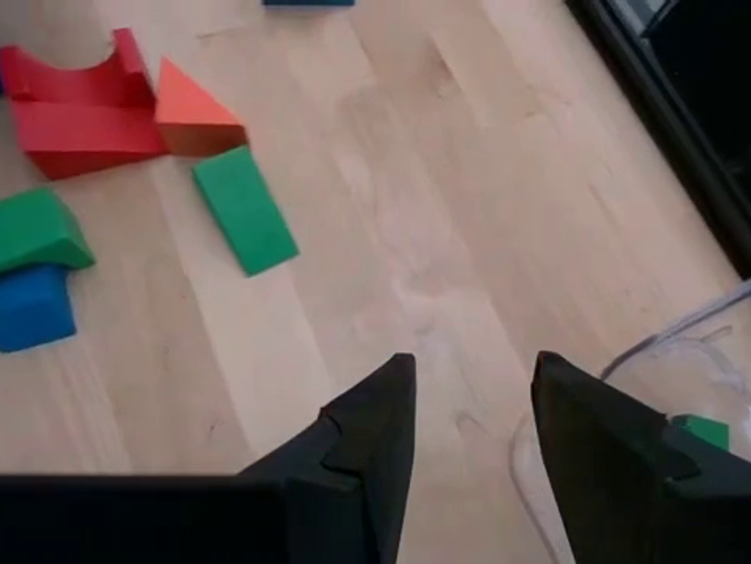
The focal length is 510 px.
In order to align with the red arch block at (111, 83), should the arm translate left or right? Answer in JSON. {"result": "left"}
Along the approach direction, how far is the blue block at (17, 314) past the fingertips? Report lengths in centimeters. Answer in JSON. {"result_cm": 9.9}
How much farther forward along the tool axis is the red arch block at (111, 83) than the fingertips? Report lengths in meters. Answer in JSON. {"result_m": 0.192}
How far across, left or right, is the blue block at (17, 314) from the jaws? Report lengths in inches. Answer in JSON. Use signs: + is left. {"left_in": 7.4}
